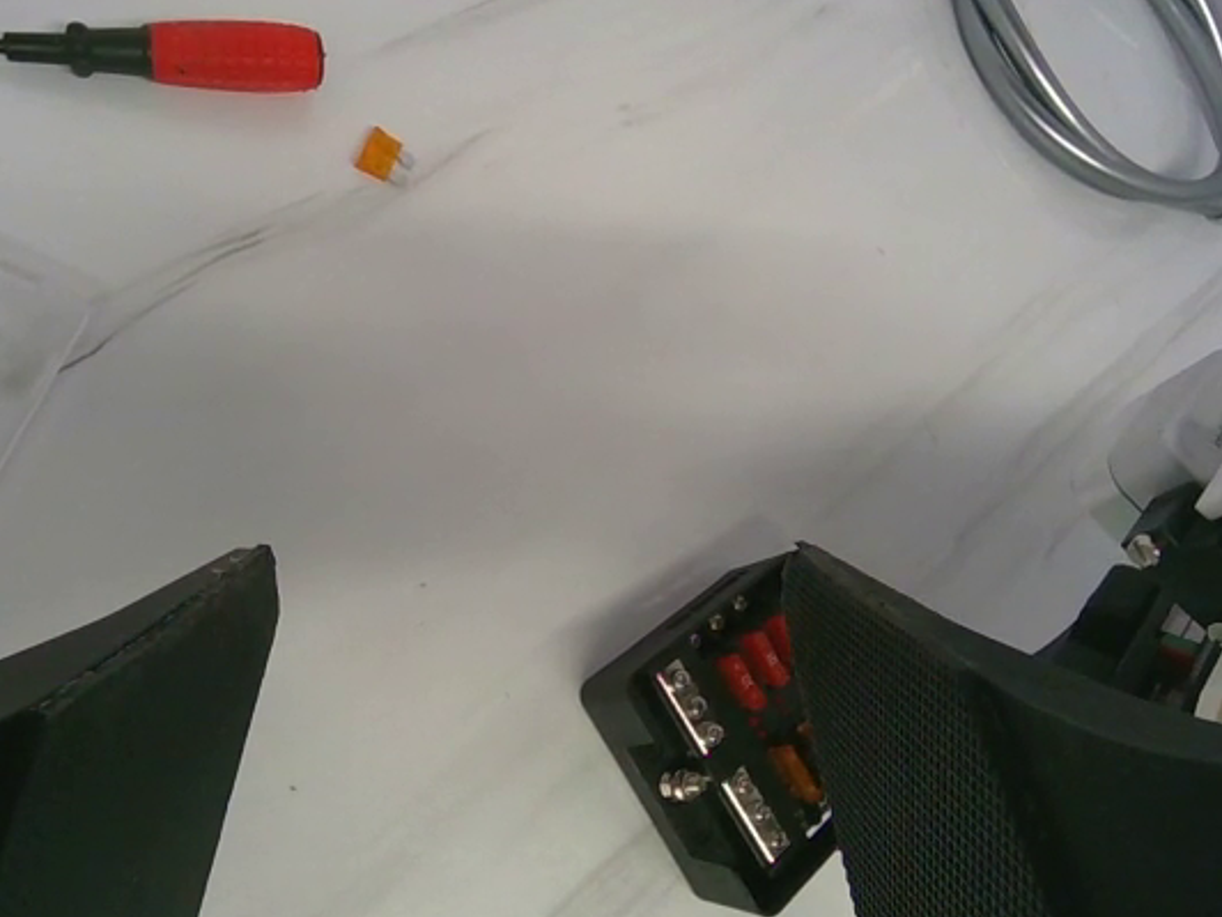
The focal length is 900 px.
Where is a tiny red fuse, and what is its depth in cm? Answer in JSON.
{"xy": [754, 646], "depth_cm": 29.4}
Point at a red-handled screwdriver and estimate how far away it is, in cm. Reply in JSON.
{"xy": [244, 56], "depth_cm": 29.7}
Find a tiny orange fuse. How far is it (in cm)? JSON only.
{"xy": [382, 157], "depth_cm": 32.6}
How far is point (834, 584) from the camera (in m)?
0.127
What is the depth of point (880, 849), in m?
0.110
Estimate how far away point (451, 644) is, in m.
0.286
